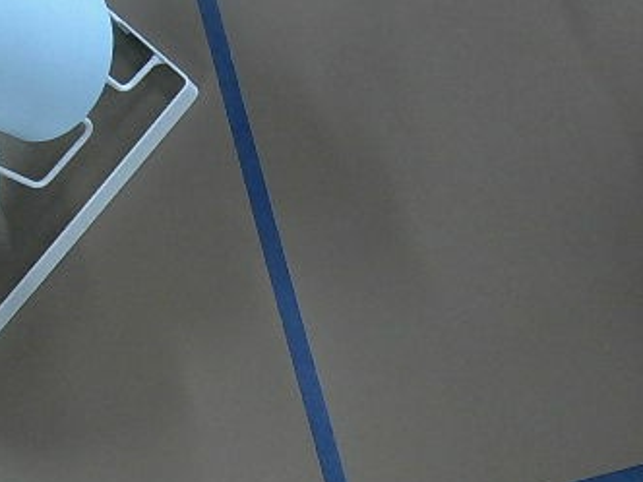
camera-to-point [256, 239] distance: 44 cm.
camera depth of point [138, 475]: 42 cm.
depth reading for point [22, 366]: 45 cm.
